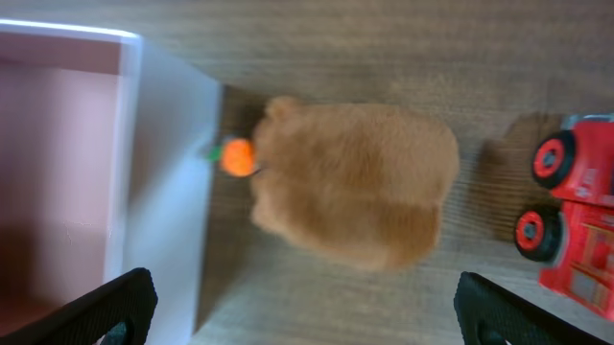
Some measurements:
Prompt: Width of the brown plush please. Give it in cm. No need to be exact. Don't use digits.
Response: Nine centimetres.

Prompt: If I'm looking through this camera, how far away is the brown plush? Give it in cm. No need to be exact. Don't use digits.
Response: Thirteen centimetres.

